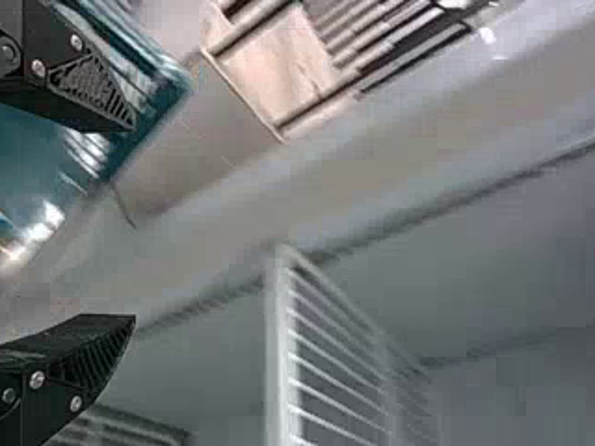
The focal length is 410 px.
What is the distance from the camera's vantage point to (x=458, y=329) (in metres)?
0.457

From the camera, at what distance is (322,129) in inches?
11.38

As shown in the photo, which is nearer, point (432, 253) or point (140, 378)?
point (432, 253)

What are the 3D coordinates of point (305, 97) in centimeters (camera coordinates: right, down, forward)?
(3.1, -51.3, 165.1)

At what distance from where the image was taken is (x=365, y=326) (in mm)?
403

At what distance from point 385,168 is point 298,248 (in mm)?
97

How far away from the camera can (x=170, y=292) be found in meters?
0.366

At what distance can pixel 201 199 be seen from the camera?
330mm

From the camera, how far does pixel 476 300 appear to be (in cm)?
41.0

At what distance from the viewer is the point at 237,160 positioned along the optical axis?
1.169 m

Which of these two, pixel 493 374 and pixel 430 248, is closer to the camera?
pixel 430 248

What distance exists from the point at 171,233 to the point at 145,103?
12.6cm

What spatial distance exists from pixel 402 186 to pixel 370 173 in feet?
0.086

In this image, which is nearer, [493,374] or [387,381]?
[387,381]

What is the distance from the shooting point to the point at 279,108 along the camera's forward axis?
1.280 metres

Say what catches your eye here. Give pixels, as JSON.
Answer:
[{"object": "blurred basket", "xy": [12, 147]}]

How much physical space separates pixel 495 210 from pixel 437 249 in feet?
0.182

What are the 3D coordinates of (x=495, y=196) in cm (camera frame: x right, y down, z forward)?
(14.2, -2.0, 29.9)
